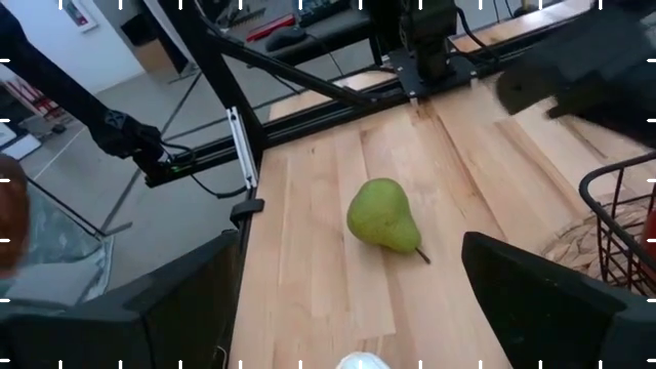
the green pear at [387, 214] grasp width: 0.074 m
